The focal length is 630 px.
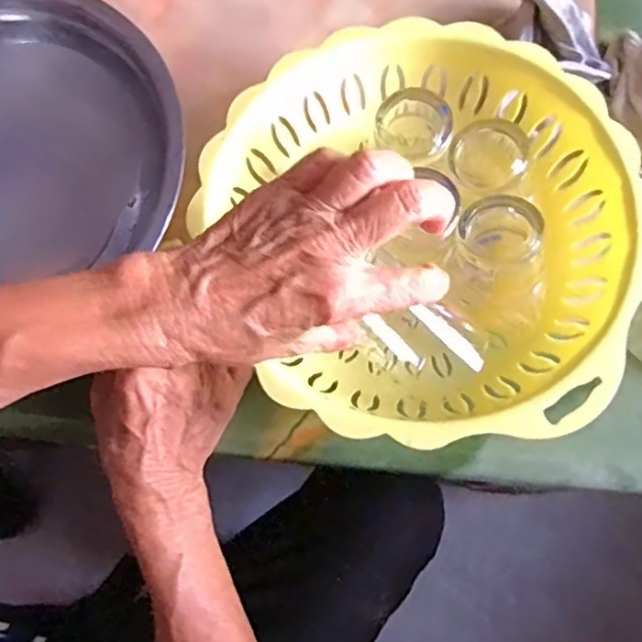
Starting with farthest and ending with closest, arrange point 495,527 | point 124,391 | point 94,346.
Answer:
point 495,527 → point 124,391 → point 94,346

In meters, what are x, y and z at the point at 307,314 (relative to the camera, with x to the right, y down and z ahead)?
(-0.006, -0.003, 0.262)

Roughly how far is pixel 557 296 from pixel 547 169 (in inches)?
3.25

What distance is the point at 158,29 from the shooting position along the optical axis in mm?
477

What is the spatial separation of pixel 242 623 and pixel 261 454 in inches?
3.85

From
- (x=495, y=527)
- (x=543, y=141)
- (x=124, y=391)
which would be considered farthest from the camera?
(x=495, y=527)

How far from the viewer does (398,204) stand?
257 mm

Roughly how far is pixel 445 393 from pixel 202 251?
169 millimetres

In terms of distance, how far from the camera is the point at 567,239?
15.23 inches

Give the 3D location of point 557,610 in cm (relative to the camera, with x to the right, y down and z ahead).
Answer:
(29.6, 36.3, 79.3)

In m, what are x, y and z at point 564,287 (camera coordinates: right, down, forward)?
(0.145, -0.020, 0.380)

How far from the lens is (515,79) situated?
39.1 cm

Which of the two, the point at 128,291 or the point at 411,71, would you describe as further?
the point at 411,71

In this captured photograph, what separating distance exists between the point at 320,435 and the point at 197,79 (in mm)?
271

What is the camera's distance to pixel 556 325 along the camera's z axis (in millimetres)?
369

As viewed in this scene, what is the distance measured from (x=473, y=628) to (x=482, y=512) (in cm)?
15.2

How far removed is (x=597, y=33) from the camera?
45.7cm

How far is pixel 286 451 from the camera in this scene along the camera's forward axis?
391 millimetres

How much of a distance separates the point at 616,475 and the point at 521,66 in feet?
0.820

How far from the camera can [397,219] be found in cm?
25.8

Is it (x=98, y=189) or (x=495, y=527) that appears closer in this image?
(x=98, y=189)

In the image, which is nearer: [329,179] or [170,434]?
[329,179]

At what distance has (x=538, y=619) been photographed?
0.799 m
